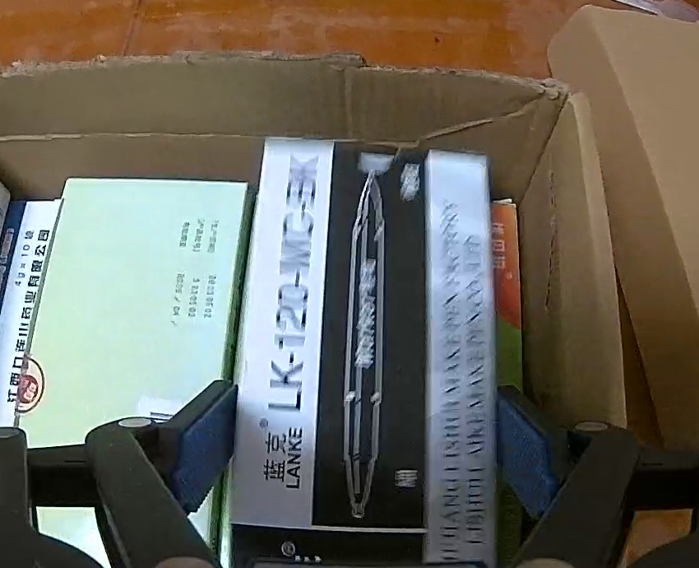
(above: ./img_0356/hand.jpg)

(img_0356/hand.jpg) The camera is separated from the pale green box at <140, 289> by 18.9 cm.
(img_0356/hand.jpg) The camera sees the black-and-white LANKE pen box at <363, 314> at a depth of 16.5 cm.
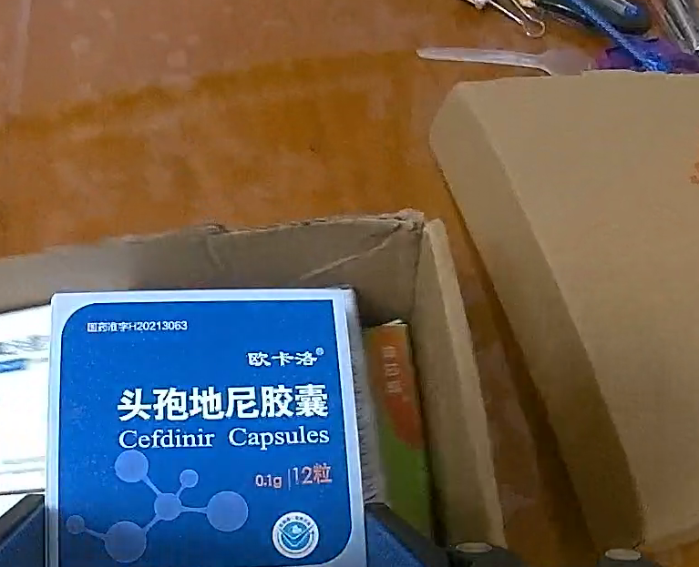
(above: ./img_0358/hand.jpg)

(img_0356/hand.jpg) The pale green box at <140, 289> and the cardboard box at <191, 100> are 6.2 cm apart.
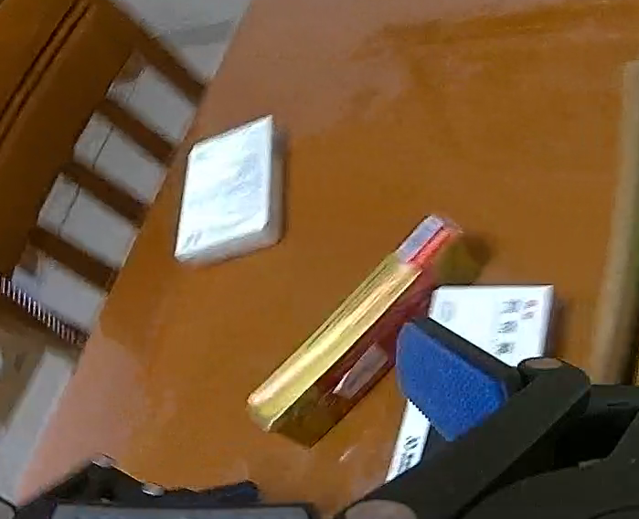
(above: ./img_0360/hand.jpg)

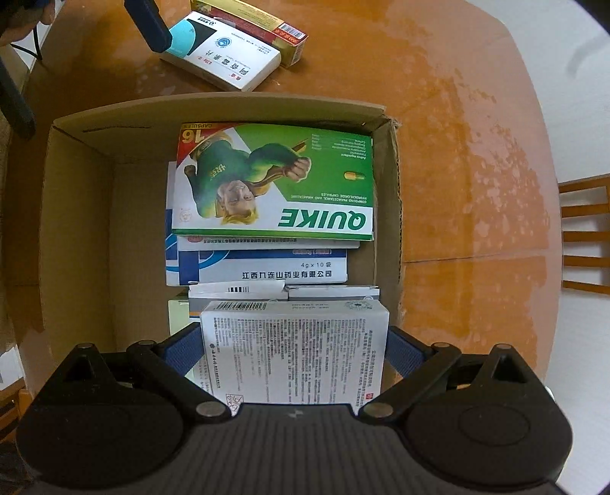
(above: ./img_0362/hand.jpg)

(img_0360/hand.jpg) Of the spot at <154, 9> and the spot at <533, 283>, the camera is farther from the spot at <154, 9>.
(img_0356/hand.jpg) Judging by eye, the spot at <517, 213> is 20.7 cm from the camera.
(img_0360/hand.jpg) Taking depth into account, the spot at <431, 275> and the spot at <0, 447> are 162.5 cm apart.
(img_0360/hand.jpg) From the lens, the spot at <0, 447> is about 161.3 cm away.
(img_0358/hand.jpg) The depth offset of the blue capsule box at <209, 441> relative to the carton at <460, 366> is -3.5 cm.
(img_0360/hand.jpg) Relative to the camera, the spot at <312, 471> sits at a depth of 34.2 cm.
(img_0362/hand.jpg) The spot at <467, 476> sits 3.1 cm from the camera.
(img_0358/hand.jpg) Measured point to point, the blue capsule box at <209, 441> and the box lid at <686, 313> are 20.1 cm apart.
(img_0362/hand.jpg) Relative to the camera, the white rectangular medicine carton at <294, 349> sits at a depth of 13.0 cm.
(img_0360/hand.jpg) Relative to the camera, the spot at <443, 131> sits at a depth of 41.3 cm.
